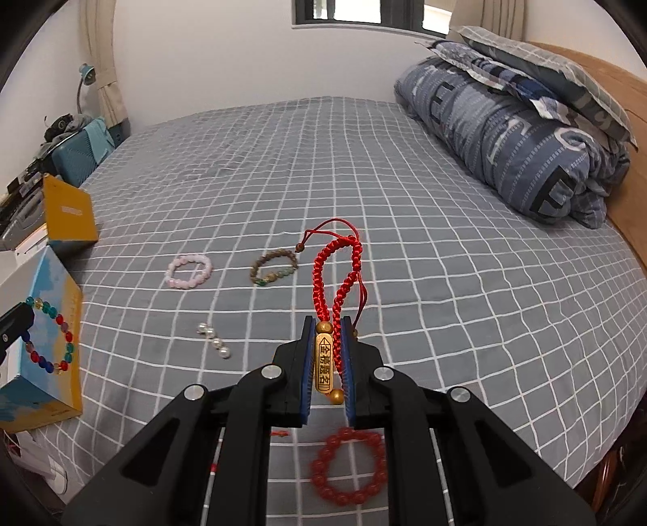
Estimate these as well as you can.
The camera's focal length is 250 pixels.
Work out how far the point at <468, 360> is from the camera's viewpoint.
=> Close to 8.9 inches.
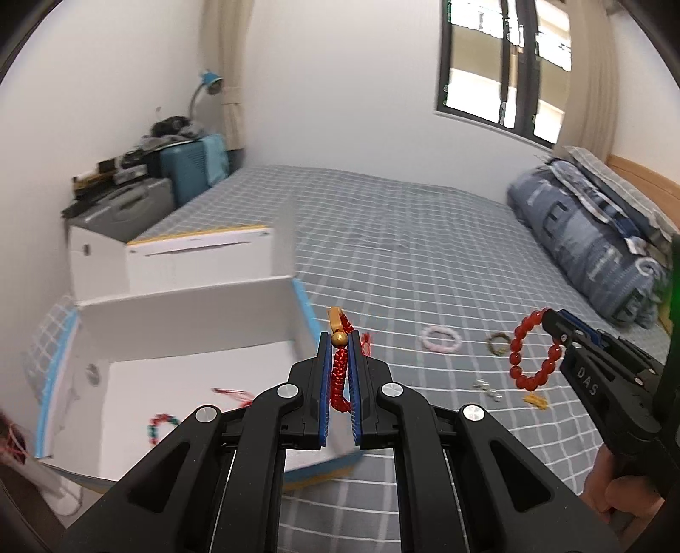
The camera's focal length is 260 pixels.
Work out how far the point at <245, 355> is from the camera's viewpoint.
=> Close to 14.3 inches.
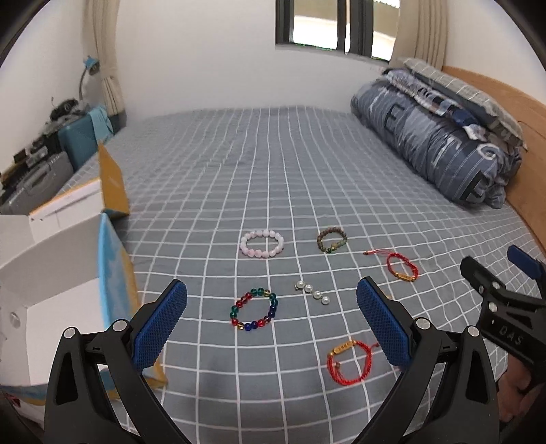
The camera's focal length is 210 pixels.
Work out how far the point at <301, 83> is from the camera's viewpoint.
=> Close to 38.3 inches.
